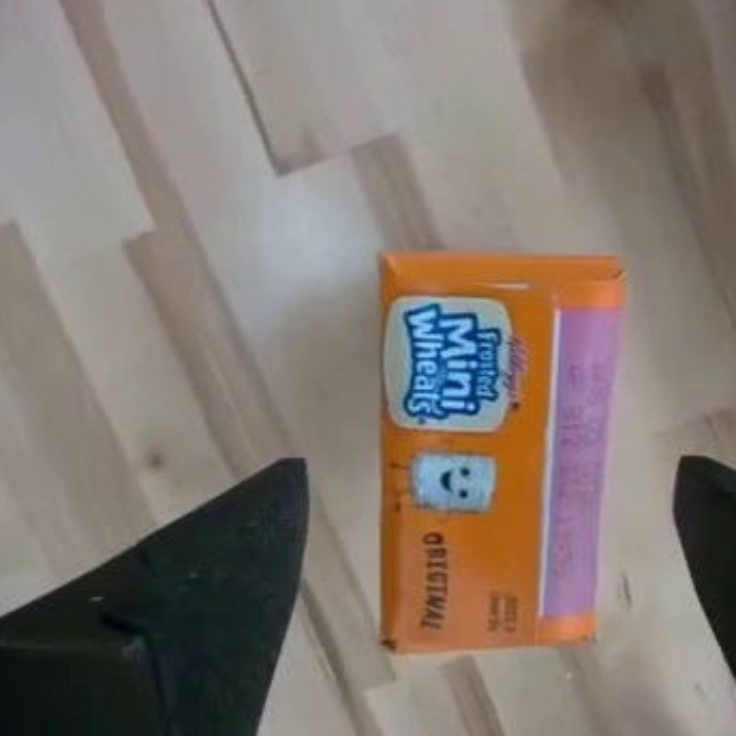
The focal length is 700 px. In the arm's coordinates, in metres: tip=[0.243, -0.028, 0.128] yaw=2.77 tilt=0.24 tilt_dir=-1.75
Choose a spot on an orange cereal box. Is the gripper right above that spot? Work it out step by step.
Orange cereal box: at (501, 454)
Spot straight below the gripper: (510, 480)
Error right in the image ≈ -0.002 m
Error up in the image ≈ 0.005 m
Image right, in the arm's axes = (cos(yaw), sin(yaw)) = (cos(2.77), sin(2.77)) = (-0.932, 0.363)
Image up, in the arm's axes = (-sin(yaw), cos(yaw)) = (-0.363, -0.932)
Move = error right × image right + error up × image up = -0.002 × (-0.932, 0.363) + 0.005 × (-0.363, -0.932) = (0.000, -0.005) m
Target = tip + move = (0.243, -0.028) + (0.000, -0.005) = (0.243, -0.033) m
Distance to move = √(0.000² + (-0.005)²) = 0.005 m
Lined up (within 0.02 m)? 0.005 < 0.02, so yes
